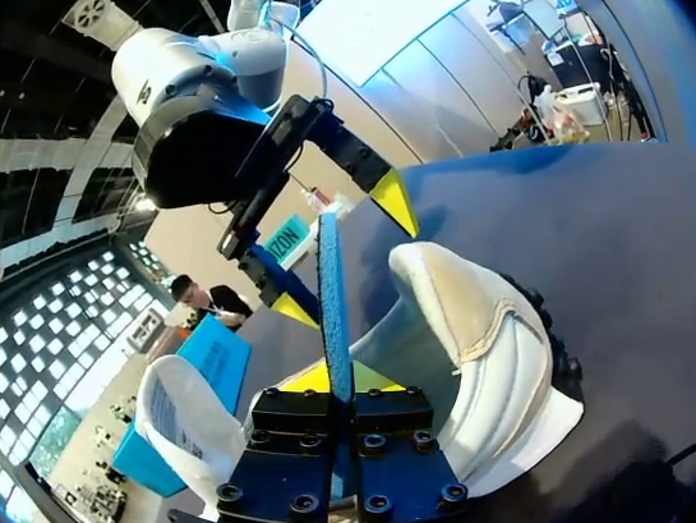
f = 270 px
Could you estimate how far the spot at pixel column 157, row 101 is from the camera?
Approximately 0.146 m
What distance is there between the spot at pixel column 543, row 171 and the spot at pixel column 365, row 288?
Approximately 0.294 m
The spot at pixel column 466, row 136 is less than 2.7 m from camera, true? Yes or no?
Yes
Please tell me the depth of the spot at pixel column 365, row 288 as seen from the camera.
Approximately 0.400 m
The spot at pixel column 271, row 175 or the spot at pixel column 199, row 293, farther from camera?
The spot at pixel column 199, row 293
